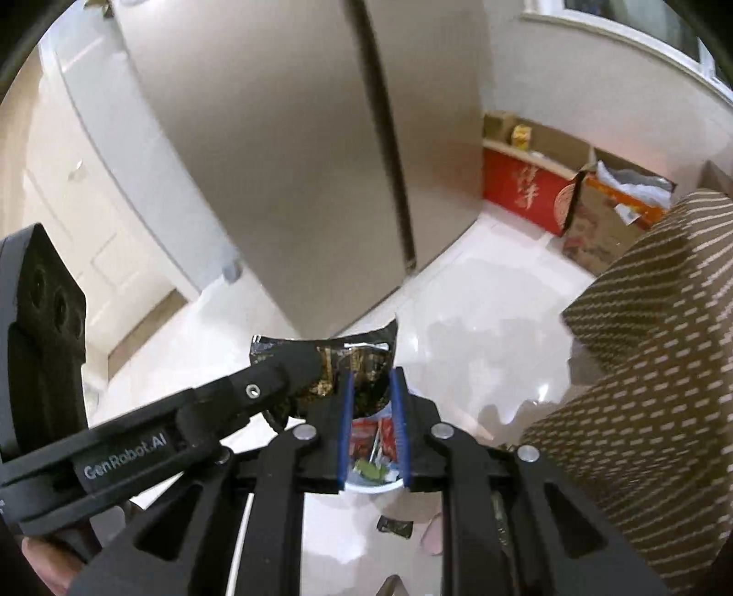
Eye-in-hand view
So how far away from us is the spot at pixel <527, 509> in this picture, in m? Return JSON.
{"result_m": 0.046}
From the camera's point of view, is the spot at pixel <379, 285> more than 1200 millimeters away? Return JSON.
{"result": false}
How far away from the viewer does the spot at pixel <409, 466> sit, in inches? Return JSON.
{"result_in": 2.6}
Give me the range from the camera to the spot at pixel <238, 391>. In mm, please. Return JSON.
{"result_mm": 88}
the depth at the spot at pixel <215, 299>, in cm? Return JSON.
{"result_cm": 120.5}
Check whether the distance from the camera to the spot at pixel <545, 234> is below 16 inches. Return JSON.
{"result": false}
